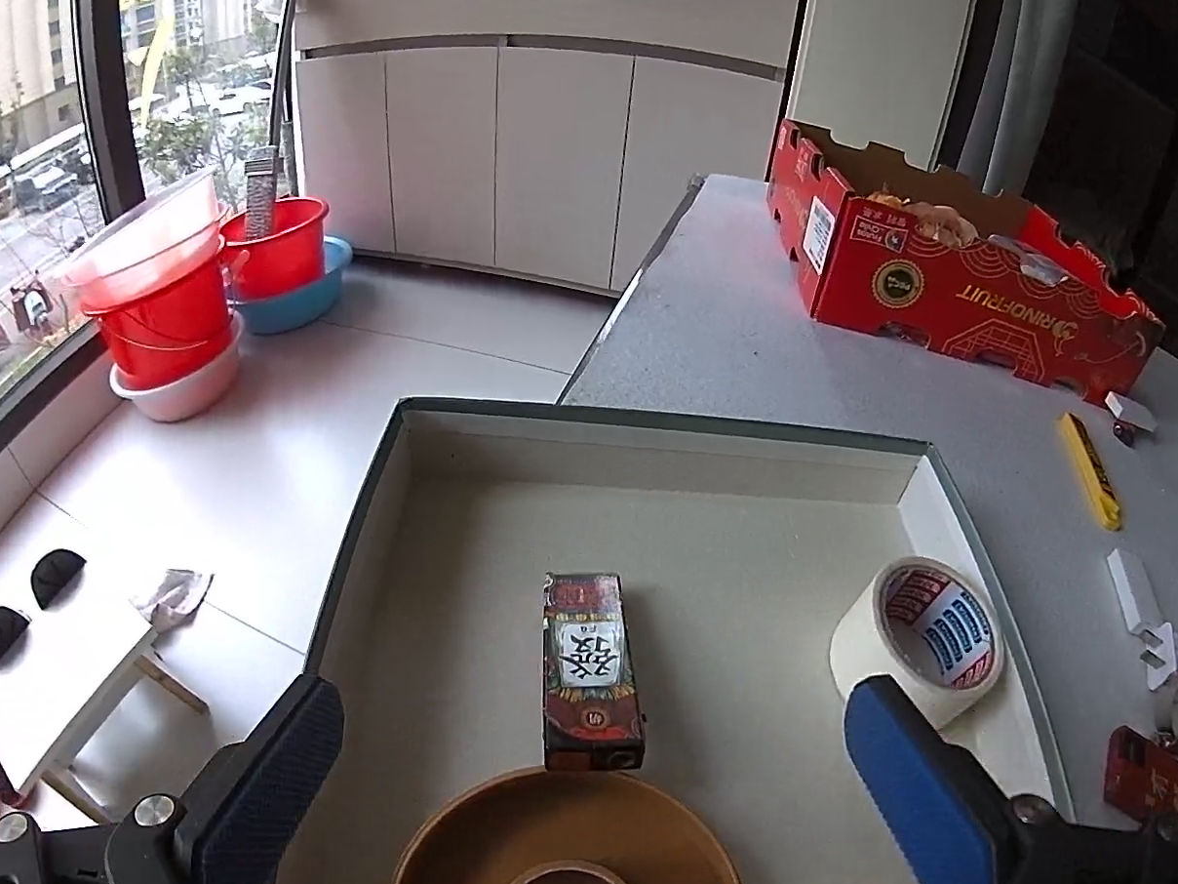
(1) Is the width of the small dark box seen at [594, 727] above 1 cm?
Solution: Yes.
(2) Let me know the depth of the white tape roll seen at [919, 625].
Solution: Approximately 18.9 cm.
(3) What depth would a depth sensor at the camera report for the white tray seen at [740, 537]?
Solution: Approximately 21.4 cm.
